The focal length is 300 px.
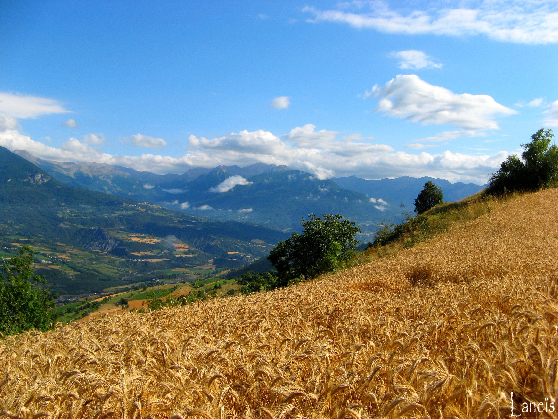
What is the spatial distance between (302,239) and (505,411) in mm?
31801

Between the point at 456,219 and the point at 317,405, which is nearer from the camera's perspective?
the point at 317,405

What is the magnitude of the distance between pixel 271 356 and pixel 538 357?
236 centimetres

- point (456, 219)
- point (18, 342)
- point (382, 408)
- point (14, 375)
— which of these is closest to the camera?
point (382, 408)

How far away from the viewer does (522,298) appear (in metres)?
4.23

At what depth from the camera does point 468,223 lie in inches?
655

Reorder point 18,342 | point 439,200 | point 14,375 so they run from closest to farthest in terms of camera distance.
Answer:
point 14,375 < point 18,342 < point 439,200

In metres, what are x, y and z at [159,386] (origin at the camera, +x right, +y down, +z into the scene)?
(-1.04, 1.54, 2.58)

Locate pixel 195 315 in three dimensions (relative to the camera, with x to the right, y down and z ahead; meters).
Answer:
(-1.60, 2.03, 5.69)

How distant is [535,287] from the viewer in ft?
15.0

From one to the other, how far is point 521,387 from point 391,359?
958mm

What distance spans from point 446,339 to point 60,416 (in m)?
3.73

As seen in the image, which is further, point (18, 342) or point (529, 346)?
point (18, 342)

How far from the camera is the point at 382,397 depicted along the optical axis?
2.17m

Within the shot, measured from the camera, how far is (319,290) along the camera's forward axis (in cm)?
733

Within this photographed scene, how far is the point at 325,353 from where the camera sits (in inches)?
106

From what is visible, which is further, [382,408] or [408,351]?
[408,351]

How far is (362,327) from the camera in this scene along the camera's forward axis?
396 centimetres

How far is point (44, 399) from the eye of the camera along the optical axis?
2.34 meters

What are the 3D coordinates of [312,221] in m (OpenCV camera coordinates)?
(3.98, 1.46, 34.91)

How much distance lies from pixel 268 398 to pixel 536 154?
1363 inches

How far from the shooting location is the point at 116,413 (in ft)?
7.34

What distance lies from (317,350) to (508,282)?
14.1ft
